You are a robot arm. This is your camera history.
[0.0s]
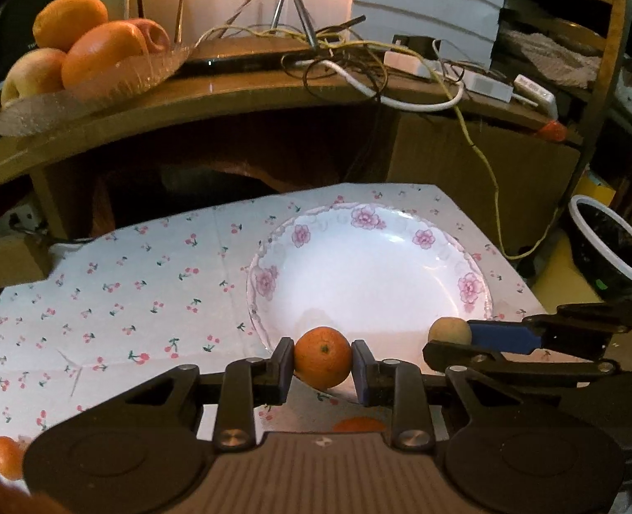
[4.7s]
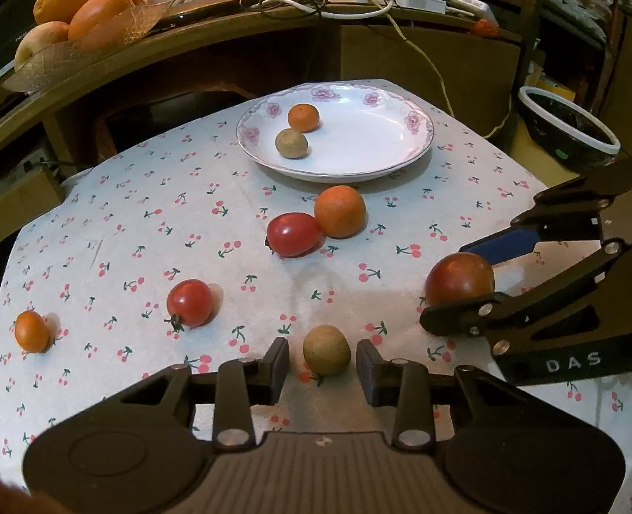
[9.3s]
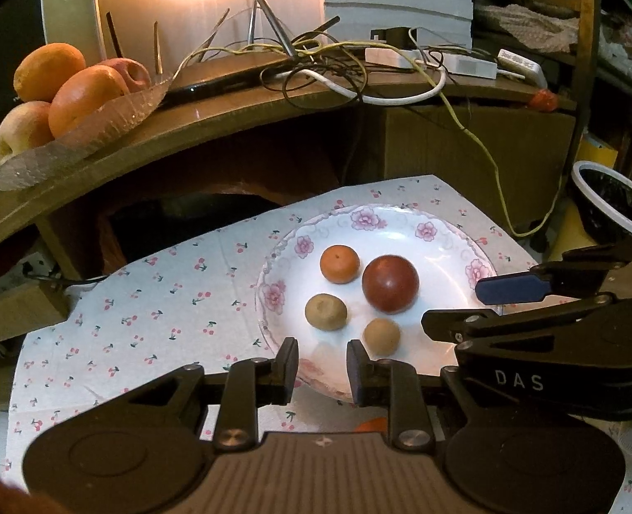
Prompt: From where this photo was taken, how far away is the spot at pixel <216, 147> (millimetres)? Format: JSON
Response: {"estimate_mm": 373}

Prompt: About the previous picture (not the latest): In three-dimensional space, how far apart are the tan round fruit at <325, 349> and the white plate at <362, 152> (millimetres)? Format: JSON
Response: {"estimate_mm": 197}

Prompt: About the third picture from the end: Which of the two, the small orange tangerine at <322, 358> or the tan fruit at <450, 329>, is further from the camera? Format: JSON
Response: {"estimate": "tan fruit"}

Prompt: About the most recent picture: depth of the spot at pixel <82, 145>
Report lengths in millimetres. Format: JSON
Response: {"estimate_mm": 200}

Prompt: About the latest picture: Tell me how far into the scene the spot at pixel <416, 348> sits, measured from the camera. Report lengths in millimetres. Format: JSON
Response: {"estimate_mm": 202}

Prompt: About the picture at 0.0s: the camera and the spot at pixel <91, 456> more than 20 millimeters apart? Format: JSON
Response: {"estimate": true}

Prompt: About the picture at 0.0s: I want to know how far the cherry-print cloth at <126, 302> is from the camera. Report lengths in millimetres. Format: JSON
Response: {"estimate_mm": 227}

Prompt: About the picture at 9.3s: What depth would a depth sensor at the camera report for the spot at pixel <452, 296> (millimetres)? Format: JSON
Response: {"estimate_mm": 226}

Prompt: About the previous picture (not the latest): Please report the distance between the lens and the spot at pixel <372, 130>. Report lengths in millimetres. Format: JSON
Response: {"estimate_mm": 294}

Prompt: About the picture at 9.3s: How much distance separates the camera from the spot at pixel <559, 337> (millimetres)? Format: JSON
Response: {"estimate_mm": 72}

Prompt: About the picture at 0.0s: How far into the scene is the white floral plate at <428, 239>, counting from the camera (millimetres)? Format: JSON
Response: {"estimate_mm": 261}

